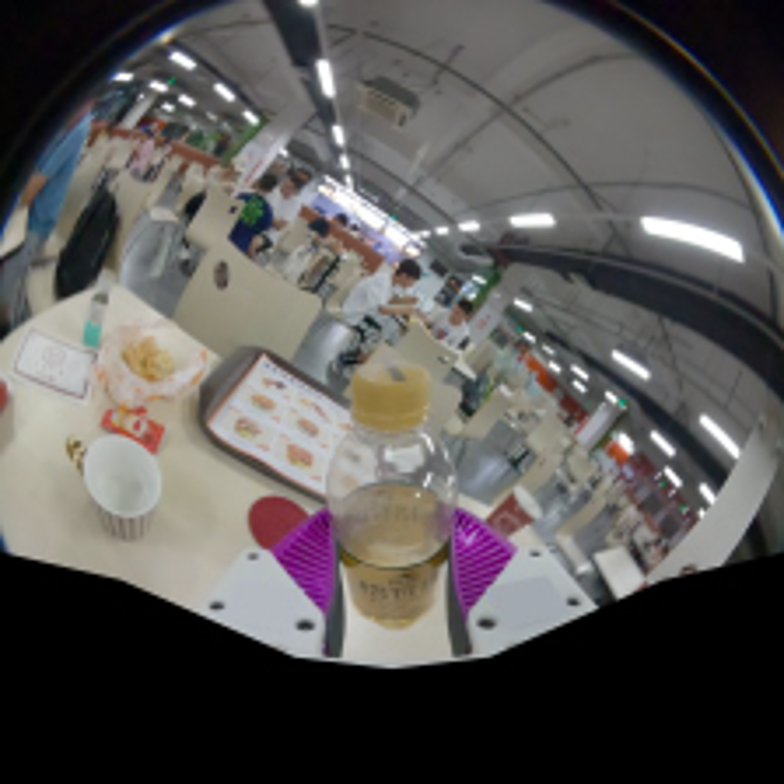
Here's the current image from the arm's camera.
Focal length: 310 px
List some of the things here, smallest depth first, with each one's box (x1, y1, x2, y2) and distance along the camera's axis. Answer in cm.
red round coaster: [248, 497, 308, 550]; 31.3 cm
beige chair: [175, 242, 322, 360]; 68.4 cm
beige chair: [368, 343, 462, 434]; 91.7 cm
beige chair: [186, 182, 242, 248]; 150.1 cm
beige chair: [396, 322, 458, 382]; 180.7 cm
beige chair: [175, 172, 206, 214]; 194.6 cm
beige chair: [444, 388, 511, 466]; 207.9 cm

